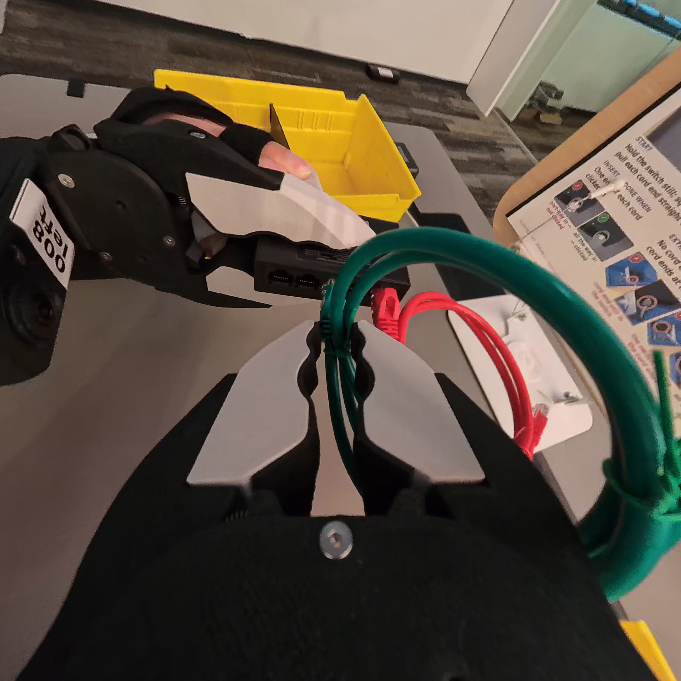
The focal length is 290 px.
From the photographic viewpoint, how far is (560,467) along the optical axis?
36.8cm

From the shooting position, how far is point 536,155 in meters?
2.61

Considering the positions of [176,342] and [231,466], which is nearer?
[231,466]

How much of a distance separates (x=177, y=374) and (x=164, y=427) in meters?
0.05

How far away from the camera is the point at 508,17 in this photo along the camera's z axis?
2.37 metres

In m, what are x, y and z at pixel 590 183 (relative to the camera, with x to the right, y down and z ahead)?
(0.235, -0.148, 0.269)

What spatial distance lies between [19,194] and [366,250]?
0.459 ft

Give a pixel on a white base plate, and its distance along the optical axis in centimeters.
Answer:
(537, 369), 41.6 centimeters

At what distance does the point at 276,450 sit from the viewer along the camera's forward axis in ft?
0.23

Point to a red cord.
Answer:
(385,309)

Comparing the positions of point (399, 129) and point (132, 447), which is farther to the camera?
point (399, 129)

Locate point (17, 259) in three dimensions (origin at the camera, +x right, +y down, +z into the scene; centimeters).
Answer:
(-11.7, -3.0, 10.4)

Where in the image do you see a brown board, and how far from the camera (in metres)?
[608, 239], 0.259 metres

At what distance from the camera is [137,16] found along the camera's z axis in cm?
184.9

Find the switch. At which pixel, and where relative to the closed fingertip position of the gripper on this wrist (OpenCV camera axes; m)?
(294, 265), offset (-0.021, -0.031, -0.002)

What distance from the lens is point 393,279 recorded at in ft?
0.50

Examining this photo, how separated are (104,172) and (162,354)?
217mm

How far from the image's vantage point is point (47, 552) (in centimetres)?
21.6

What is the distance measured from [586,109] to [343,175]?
15.407ft

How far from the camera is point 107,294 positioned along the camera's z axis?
12.28 inches

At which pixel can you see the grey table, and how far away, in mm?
(110, 368), 281 mm

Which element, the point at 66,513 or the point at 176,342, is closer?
the point at 66,513

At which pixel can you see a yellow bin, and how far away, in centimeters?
[331, 147], 47.9 centimeters
